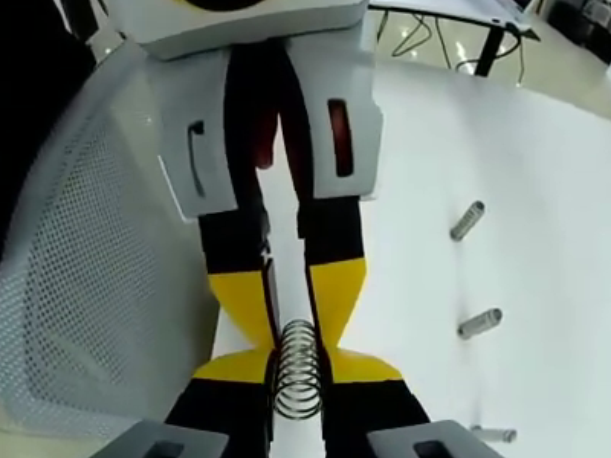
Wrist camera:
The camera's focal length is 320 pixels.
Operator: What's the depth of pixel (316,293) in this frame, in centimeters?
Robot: 11.8 cm
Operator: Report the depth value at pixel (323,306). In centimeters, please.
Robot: 11.9 cm
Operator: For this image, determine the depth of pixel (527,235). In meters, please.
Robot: 0.323 m
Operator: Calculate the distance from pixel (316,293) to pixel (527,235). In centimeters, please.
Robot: 33.4 cm
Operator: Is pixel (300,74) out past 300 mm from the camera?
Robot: no
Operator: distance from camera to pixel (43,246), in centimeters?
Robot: 16.0 cm
